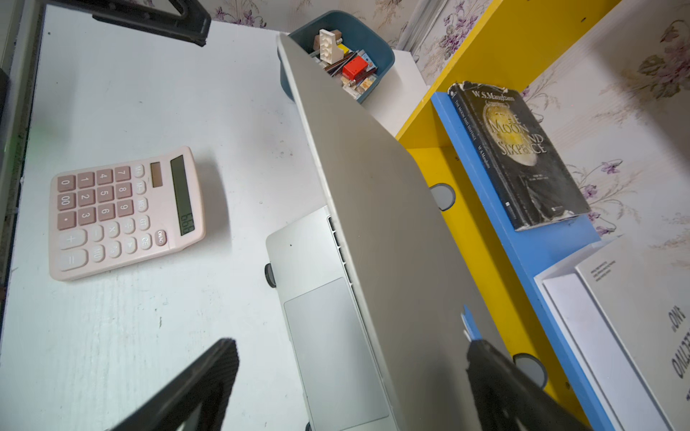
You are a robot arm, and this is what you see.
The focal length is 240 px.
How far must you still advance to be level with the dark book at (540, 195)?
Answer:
9.2 inches.
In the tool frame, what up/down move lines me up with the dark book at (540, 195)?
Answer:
Down: 1.3 inches.
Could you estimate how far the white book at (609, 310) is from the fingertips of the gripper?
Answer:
11.6 inches.
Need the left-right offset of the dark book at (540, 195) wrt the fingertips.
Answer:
Right: 9.9 inches.
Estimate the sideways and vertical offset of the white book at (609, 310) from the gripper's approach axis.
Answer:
Right: 10.1 inches and down: 3.8 inches.
